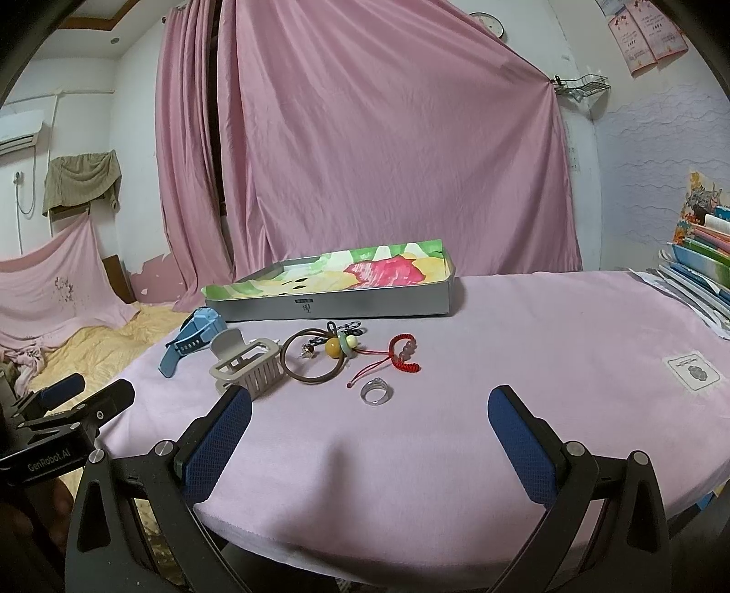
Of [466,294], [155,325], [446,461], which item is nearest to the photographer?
[446,461]

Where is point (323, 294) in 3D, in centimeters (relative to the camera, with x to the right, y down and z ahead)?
(-4.8, -1.4, 30.8)

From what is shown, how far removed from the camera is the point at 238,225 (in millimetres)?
1156

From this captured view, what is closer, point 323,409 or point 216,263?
point 323,409

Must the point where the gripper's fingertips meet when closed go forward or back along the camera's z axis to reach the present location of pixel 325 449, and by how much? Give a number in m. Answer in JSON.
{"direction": "forward", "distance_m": 0.021}

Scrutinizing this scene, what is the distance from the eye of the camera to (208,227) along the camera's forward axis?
1.38 metres

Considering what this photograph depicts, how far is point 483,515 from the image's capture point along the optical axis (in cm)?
9.5

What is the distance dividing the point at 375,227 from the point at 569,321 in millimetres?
950

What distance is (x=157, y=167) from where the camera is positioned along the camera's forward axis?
4.393ft

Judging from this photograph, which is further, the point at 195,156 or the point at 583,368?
the point at 195,156

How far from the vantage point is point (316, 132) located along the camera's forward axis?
1027mm

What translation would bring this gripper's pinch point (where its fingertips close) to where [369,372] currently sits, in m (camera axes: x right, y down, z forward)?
(0.001, 0.016, 0.092)

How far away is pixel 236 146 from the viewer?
1067 millimetres

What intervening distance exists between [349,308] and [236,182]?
1.16 metres

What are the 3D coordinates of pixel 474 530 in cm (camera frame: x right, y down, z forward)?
(4.8, 9.9, 8.9)

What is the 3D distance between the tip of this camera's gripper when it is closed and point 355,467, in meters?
0.05

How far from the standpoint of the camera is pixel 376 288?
0.29 metres

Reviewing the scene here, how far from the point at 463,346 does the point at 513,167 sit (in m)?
1.05

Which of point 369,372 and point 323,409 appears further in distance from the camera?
point 369,372

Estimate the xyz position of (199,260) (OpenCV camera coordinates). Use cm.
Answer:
(-108.5, -30.8, 157.0)

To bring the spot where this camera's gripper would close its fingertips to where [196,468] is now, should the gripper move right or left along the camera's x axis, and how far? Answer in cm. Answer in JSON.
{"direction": "left", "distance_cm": 5.2}

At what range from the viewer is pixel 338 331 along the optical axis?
0.928 ft

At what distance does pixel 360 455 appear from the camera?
0.14m

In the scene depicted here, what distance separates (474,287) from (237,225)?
44.92 inches

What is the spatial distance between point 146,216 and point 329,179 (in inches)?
62.94

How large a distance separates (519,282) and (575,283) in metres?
0.09

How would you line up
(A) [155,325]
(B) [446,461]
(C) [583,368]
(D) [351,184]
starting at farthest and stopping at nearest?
(A) [155,325]
(D) [351,184]
(C) [583,368]
(B) [446,461]
